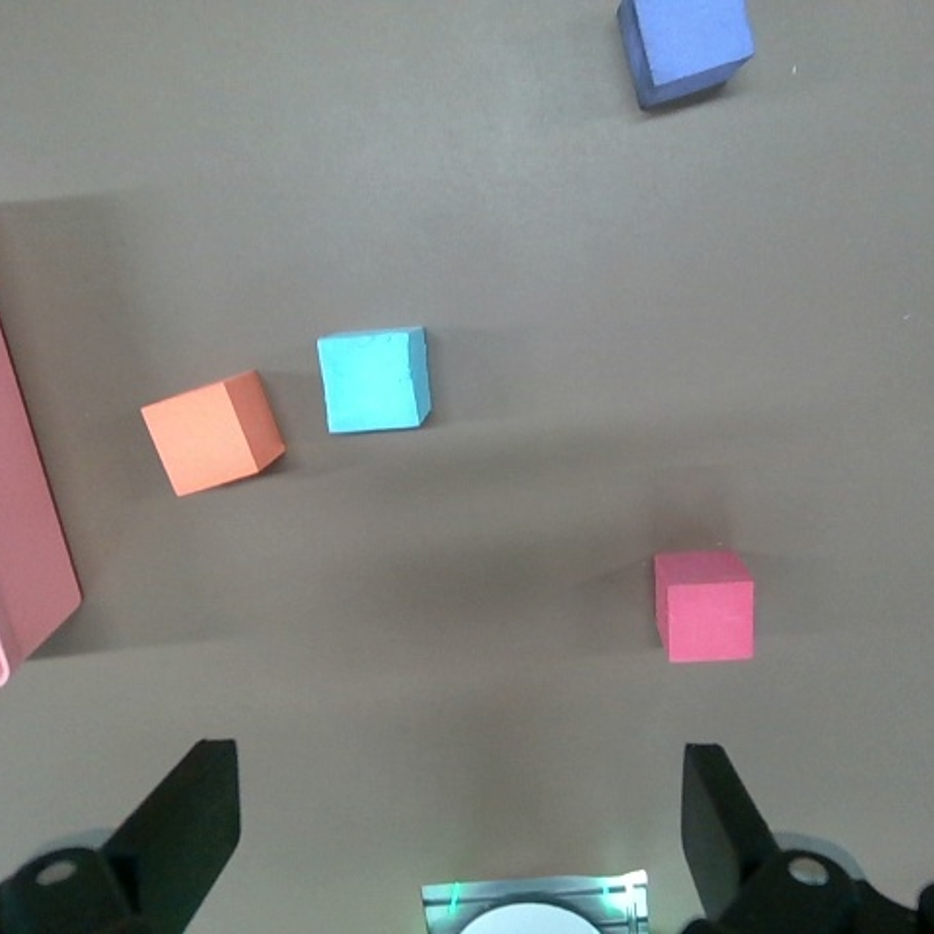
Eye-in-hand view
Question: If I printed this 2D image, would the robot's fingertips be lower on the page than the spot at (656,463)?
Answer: yes

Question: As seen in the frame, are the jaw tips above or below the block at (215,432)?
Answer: below

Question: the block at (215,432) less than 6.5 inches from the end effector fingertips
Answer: no

